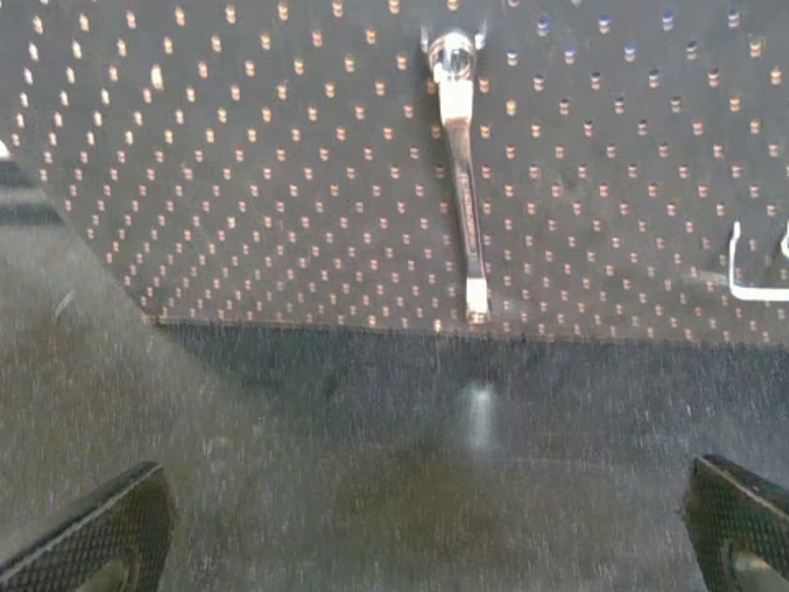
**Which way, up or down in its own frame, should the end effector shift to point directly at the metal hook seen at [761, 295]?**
Down.

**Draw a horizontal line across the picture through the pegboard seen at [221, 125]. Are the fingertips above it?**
No.

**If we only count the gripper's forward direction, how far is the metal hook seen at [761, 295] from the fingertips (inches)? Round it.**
Roughly 9 in.

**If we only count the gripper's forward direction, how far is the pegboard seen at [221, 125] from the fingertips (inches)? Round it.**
Roughly 9 in.

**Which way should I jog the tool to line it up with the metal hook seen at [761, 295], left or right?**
Right.

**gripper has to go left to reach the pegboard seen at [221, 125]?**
Yes.

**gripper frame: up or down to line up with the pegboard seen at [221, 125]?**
Up.

